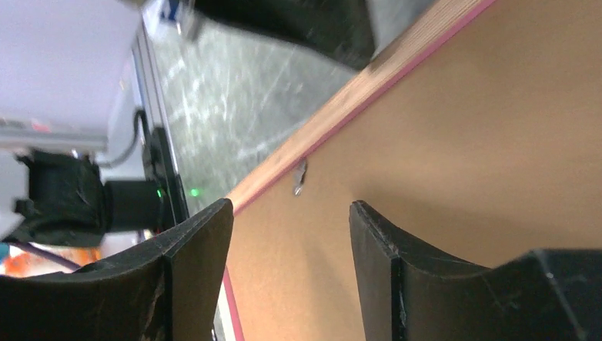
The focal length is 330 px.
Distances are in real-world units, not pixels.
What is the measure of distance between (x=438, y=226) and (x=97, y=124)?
697mm

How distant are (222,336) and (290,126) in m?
0.20

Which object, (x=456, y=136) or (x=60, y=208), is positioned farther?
(x=60, y=208)

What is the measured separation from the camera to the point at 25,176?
11.41 inches

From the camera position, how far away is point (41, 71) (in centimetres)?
52.3

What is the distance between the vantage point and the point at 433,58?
0.14 m

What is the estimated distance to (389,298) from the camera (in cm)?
8.1

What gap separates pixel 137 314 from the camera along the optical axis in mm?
66

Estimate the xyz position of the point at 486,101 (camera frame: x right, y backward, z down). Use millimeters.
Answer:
(73, -129, -27)

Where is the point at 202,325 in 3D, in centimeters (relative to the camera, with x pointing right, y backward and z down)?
(-3.2, -10.8, 5.0)

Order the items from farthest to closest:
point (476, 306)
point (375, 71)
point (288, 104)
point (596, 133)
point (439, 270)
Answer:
point (288, 104), point (375, 71), point (596, 133), point (439, 270), point (476, 306)

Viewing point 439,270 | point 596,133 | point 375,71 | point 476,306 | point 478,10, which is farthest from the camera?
point 375,71

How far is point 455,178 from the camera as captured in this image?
13.9 cm

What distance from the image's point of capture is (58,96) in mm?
572

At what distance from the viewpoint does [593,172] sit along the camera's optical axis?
10.5cm

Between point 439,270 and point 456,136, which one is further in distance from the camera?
point 456,136

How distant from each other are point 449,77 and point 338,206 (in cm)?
8.8

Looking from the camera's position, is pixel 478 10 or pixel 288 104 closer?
pixel 478 10

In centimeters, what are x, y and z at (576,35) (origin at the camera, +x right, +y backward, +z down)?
(9.2, -10.8, -4.5)

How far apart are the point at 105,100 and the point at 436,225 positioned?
649 mm

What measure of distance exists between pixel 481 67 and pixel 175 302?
135 mm

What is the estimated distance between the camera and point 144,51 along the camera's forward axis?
0.50m

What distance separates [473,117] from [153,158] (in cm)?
38.0
